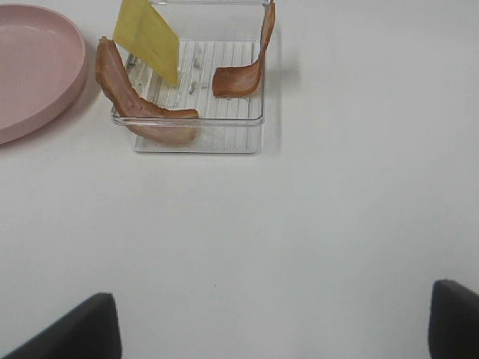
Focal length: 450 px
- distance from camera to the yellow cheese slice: 45.4 cm.
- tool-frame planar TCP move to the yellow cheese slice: 11.5 cm to the left, then 6.5 cm up.
